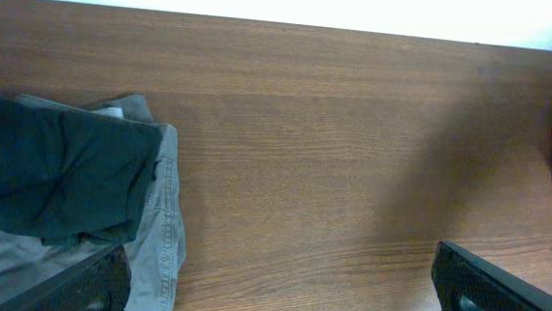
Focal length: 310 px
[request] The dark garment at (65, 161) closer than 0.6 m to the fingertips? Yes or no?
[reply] yes
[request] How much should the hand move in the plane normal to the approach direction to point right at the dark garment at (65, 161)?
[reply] left by 0.208 m, down by 0.069 m
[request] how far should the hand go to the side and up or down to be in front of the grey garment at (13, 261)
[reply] left by 0.249 m, down by 0.147 m
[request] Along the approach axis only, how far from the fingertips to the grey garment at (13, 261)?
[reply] approx. 0.141 m
